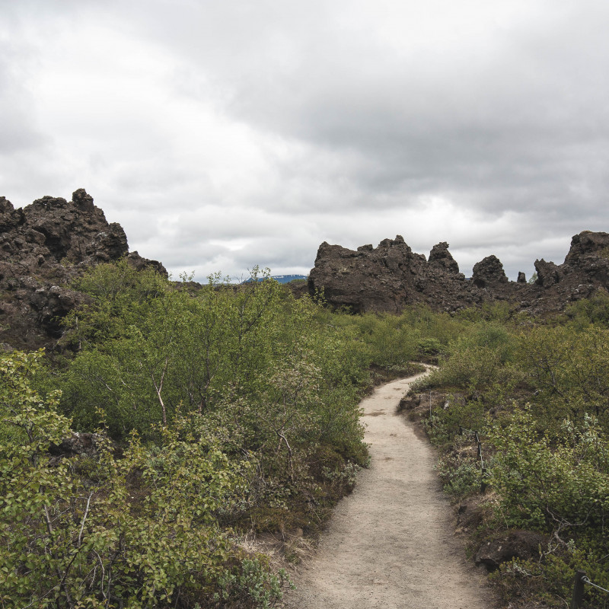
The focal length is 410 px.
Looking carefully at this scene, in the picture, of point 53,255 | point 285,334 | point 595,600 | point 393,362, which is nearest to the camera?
point 595,600

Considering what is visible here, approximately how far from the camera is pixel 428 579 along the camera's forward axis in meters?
8.95

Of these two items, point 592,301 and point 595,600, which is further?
point 592,301

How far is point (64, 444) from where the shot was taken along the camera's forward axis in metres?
14.2

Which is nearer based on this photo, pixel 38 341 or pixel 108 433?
pixel 108 433

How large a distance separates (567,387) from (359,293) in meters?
58.2

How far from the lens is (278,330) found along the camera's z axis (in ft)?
50.4

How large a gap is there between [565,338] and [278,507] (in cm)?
1506

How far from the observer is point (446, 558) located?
9844 mm

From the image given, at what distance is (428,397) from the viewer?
25906 mm

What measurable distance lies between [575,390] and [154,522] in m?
13.0

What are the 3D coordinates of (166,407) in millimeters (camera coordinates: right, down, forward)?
(-5036, 3760, 14789)

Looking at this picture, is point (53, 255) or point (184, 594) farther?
point (53, 255)

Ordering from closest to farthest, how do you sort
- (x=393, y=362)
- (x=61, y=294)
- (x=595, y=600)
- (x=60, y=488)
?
1. (x=60, y=488)
2. (x=595, y=600)
3. (x=61, y=294)
4. (x=393, y=362)

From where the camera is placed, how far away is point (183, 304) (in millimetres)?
14883

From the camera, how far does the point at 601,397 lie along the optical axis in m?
12.4

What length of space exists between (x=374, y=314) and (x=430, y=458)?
4842 centimetres

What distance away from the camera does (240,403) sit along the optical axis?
11.8 m

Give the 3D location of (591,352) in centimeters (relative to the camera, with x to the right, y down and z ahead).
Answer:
(939, 156, 1330)

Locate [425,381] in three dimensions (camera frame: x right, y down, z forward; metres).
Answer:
(8.76, 5.56, 29.47)

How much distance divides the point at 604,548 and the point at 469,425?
9.36 metres

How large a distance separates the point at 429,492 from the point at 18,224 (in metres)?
60.0

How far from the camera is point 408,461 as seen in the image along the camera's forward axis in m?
17.6
